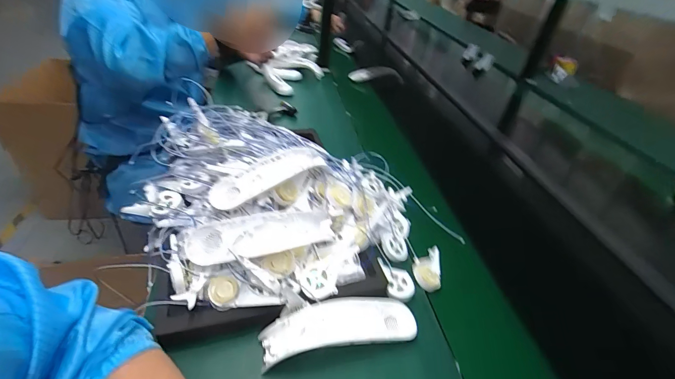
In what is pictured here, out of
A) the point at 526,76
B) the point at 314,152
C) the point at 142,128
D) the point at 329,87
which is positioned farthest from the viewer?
the point at 526,76

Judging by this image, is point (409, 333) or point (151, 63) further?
point (151, 63)

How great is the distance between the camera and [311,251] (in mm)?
478

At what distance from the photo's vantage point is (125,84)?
26.06 inches

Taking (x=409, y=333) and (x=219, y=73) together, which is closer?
(x=409, y=333)

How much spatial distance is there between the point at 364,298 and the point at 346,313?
1.42 inches

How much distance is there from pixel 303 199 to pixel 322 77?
0.78 m

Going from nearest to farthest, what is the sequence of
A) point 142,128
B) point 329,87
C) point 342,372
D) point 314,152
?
point 342,372 < point 314,152 < point 142,128 < point 329,87

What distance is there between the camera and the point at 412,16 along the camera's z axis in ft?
7.20

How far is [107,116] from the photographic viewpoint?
83.2cm

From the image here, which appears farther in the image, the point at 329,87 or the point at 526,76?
the point at 526,76

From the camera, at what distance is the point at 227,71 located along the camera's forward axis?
1148mm

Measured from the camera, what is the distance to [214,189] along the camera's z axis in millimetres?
509

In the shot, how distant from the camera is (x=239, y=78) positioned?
44.90 inches

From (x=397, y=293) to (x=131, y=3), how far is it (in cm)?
78.2

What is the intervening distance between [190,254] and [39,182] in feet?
6.83

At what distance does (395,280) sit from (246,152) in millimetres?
311

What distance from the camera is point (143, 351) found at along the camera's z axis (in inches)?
11.69

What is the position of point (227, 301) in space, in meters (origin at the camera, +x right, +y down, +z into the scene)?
(-0.135, 0.138, 0.418)

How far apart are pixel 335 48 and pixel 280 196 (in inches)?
49.39

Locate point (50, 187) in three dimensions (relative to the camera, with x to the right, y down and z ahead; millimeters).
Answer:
(-1588, -10, 1873)

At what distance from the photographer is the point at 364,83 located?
48.05 inches

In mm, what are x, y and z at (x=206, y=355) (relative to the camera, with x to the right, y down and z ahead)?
(-157, 198, 403)
